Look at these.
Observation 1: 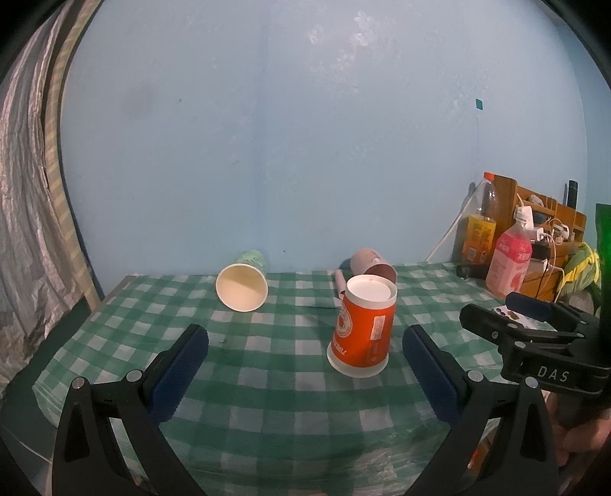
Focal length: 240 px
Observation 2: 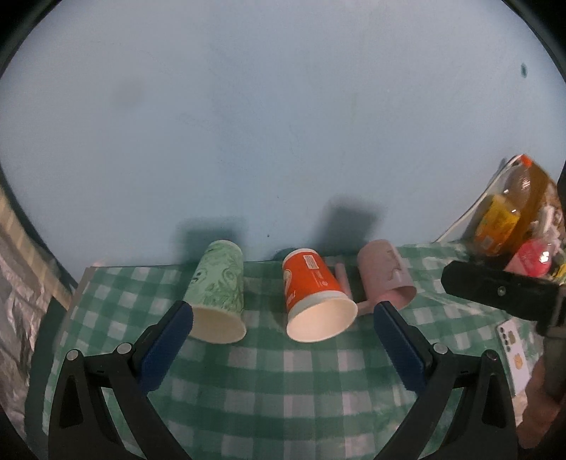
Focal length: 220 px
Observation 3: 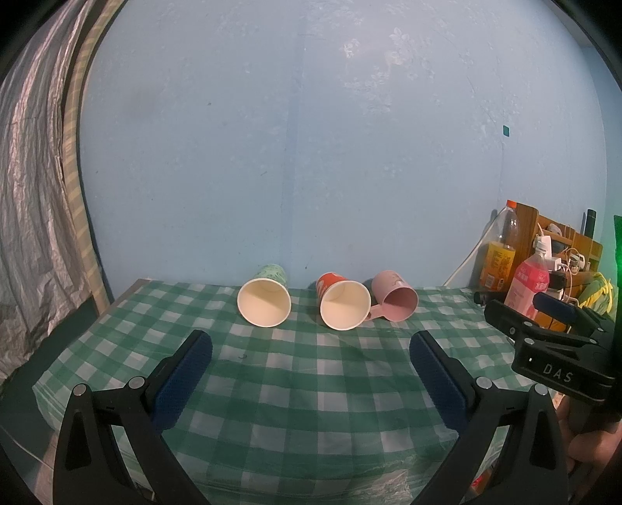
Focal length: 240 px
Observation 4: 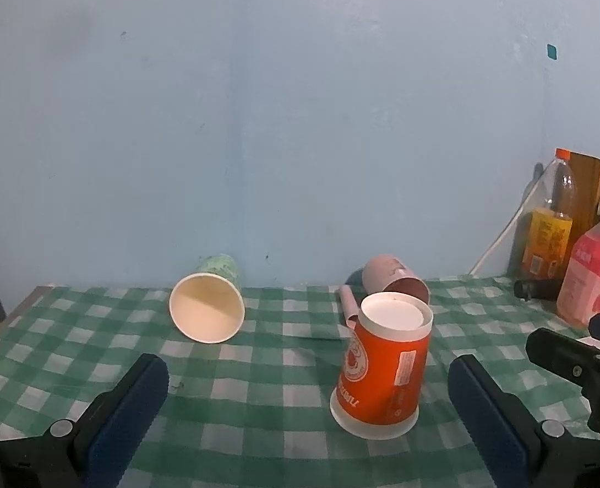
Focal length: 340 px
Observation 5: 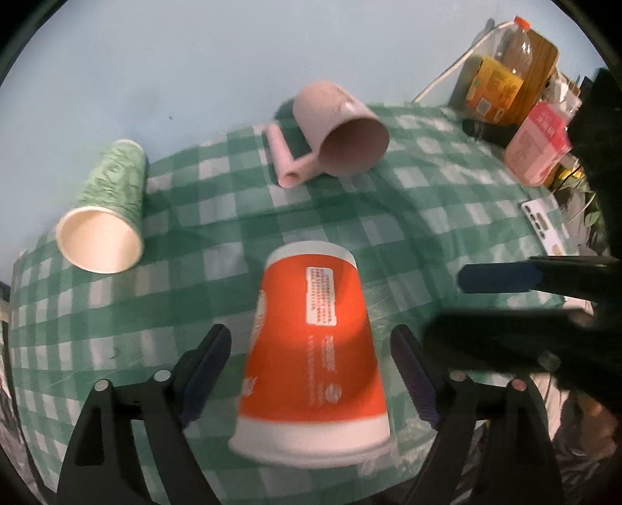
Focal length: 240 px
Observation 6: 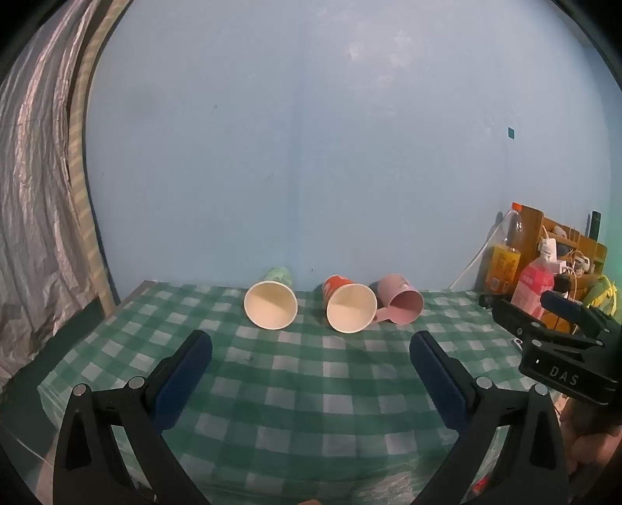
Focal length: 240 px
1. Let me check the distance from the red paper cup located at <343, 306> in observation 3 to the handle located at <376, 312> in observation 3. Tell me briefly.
It comes to 6.3 cm.
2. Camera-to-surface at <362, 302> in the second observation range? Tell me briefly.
That's 27.4 cm.
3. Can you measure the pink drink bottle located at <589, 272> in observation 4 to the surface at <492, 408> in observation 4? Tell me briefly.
I'd say 48.4 cm.
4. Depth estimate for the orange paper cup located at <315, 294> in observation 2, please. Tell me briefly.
Approximately 22.7 cm.
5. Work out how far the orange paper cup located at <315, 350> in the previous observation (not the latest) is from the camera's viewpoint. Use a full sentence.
The orange paper cup located at <315, 350> in the previous observation (not the latest) sits about 9.6 cm away.
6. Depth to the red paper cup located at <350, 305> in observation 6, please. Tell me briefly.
I'd say 41.2 cm.
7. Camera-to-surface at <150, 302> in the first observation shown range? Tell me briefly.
Somewhere near 38.1 cm.
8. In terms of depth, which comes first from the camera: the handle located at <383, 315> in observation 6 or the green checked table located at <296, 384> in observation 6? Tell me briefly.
I'd say the green checked table.
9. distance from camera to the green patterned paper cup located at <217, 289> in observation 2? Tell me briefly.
23.4 cm.
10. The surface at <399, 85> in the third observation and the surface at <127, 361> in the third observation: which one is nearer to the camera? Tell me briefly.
Closer: the surface at <127, 361> in the third observation
